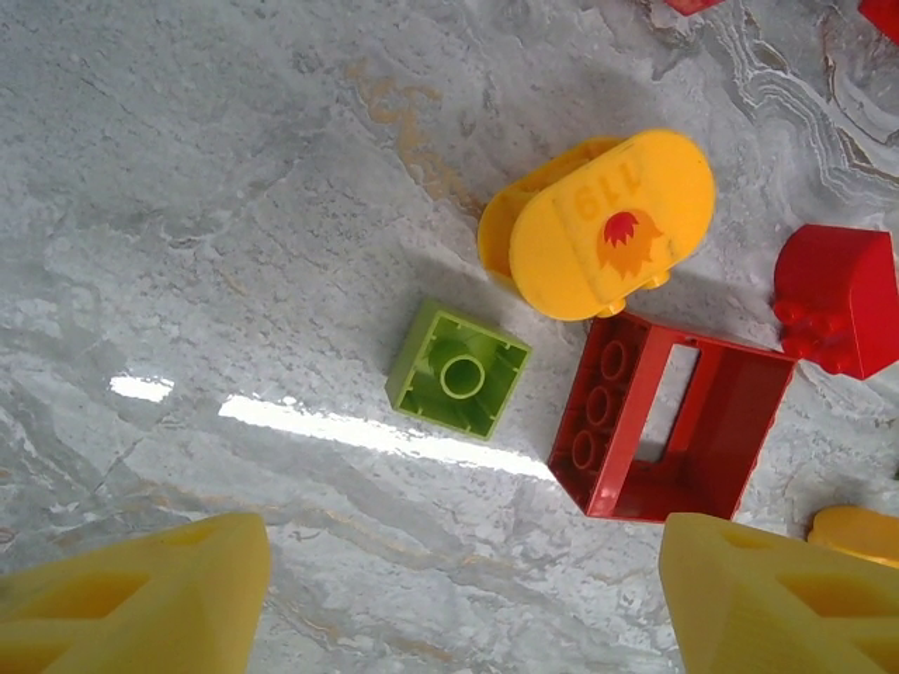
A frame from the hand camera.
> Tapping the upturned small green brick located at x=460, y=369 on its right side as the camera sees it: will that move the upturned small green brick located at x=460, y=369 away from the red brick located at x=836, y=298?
yes
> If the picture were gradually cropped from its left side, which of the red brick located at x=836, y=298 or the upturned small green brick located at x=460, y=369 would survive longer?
the red brick
